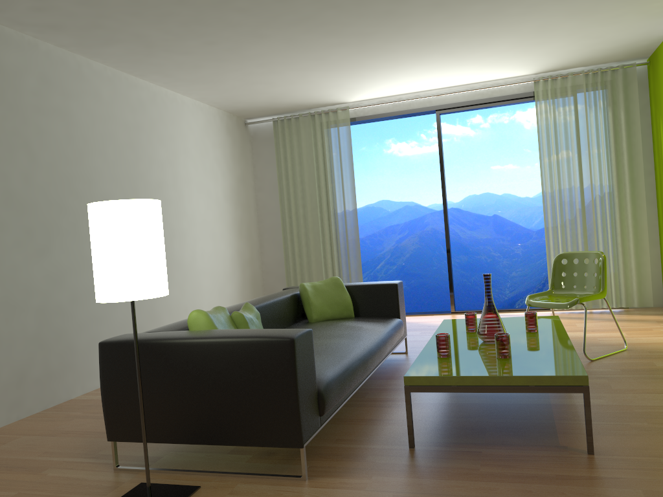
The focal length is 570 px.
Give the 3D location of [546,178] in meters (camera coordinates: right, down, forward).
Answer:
(2.37, -0.77, 6.34)

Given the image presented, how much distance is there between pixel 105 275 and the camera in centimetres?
224

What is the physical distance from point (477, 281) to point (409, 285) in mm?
1501

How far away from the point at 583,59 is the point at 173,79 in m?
4.10

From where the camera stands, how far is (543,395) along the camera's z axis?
3.38m

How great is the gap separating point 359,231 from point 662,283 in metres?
7.47

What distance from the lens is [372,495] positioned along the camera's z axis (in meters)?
2.27

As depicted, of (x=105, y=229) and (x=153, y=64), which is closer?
(x=105, y=229)

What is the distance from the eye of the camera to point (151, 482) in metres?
2.58

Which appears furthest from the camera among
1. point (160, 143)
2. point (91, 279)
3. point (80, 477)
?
point (160, 143)

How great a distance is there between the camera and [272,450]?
2.86 m

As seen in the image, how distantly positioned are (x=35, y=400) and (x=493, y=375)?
3079 millimetres

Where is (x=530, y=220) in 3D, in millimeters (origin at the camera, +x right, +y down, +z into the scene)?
(4280, -605, 12343)

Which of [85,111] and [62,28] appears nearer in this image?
[62,28]

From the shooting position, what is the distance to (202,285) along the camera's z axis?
6.09m

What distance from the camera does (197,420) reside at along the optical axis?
2.58m

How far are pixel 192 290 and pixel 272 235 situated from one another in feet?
5.94

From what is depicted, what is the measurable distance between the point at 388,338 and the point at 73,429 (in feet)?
6.82

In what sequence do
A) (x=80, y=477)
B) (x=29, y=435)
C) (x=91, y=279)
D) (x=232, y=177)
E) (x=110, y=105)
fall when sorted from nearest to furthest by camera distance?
(x=80, y=477)
(x=29, y=435)
(x=91, y=279)
(x=110, y=105)
(x=232, y=177)

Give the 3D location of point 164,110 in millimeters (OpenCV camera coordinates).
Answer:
(-1641, -1360, 5650)

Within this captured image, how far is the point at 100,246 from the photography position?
7.34 ft

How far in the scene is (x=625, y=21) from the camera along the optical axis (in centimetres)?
480

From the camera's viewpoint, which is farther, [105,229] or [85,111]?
[85,111]
